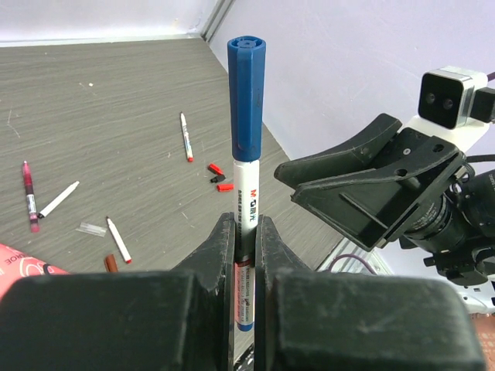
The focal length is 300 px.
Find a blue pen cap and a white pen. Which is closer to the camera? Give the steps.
Blue pen cap: at (246, 50), depth ≈ 9.2 cm
White pen: at (71, 188), depth ≈ 49.6 cm
Comparison: 9.2 < 49.6
Answer: blue pen cap
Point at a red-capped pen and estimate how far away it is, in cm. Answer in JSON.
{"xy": [26, 173], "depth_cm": 46.8}
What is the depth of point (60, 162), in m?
0.511
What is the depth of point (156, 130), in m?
0.651
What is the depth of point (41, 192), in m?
0.473
